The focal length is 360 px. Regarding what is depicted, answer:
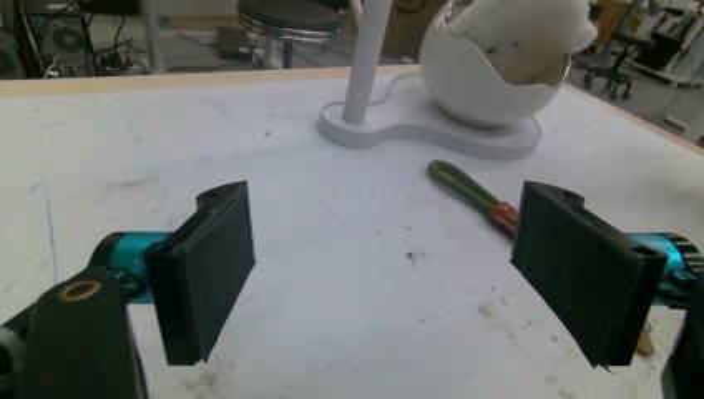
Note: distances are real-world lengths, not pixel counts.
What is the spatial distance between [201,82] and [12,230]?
0.21 m

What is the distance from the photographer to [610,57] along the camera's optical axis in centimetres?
346.4

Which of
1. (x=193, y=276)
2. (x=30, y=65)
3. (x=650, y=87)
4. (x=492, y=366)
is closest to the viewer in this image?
(x=193, y=276)

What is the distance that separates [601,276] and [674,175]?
0.45 m

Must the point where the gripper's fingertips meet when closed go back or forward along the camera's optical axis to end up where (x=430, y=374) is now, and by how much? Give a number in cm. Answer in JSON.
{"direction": "forward", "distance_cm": 5.2}

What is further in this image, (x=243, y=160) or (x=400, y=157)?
(x=400, y=157)

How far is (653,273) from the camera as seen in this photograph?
0.07 meters

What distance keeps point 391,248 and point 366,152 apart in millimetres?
108

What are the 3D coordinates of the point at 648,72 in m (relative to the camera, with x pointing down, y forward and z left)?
(-1.298, 3.650, -3.022)

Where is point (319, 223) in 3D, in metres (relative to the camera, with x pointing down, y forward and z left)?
(0.015, 0.228, 0.021)

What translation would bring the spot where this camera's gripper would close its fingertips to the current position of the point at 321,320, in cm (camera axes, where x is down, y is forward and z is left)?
(5.1, 6.3, 2.5)

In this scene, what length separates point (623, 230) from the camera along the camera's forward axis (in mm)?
291

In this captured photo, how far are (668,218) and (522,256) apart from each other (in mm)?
319

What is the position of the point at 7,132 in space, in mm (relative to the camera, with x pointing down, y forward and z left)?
(-44, 235, 226)

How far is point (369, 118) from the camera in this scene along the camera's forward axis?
1.064ft

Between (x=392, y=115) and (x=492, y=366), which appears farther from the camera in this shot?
(x=392, y=115)

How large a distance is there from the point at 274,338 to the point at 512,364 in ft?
0.38

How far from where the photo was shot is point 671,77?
11.729ft

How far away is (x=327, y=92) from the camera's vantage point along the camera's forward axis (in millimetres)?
380

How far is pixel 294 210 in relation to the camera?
233mm

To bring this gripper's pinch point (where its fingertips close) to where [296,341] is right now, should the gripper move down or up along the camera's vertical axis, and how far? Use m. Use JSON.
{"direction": "down", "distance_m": 0.058}

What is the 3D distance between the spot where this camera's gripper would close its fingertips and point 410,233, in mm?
128

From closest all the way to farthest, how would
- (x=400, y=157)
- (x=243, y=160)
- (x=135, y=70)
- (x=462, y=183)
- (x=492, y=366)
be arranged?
(x=492, y=366), (x=243, y=160), (x=462, y=183), (x=400, y=157), (x=135, y=70)

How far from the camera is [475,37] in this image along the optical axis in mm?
308

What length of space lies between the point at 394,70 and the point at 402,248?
1.101 feet

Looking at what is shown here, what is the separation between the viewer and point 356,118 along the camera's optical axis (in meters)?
0.31

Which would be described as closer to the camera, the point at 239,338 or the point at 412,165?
the point at 239,338
